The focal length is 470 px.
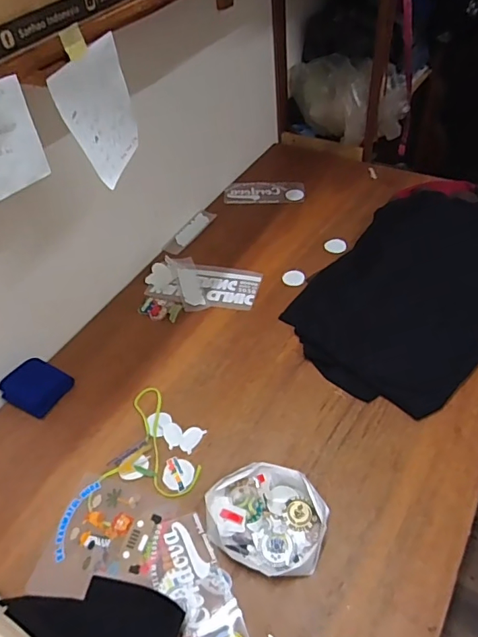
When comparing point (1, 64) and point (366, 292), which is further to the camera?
point (366, 292)

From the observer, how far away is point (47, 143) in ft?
3.070

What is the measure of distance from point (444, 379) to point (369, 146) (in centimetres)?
90.9

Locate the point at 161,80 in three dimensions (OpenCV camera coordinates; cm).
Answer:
(-18.7, -57.4, 115.2)

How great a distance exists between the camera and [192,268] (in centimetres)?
125.4

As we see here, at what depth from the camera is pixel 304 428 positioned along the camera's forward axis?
902mm

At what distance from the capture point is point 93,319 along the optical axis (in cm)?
115.8

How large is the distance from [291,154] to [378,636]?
4.598 feet

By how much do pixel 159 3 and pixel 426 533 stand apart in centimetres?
88.3

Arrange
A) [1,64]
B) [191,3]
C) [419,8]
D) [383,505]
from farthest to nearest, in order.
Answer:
[419,8], [191,3], [383,505], [1,64]

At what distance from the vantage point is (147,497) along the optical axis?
83.7cm

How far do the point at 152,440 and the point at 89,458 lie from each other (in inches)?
4.92

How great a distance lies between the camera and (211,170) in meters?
1.423

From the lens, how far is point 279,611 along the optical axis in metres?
0.702

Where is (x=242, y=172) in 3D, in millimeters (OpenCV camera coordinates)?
(10, -479, 1561)

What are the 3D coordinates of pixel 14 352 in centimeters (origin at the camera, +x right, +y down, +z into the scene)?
(-48.4, 7.3, 101.2)

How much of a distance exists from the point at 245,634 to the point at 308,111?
1472 mm

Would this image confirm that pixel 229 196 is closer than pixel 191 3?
No

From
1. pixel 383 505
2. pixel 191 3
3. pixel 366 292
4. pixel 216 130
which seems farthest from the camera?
pixel 216 130

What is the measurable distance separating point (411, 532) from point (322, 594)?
18.2cm

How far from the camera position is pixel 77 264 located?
1.081 meters

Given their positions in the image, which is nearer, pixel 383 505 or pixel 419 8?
pixel 383 505

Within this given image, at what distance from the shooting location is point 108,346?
1089 mm
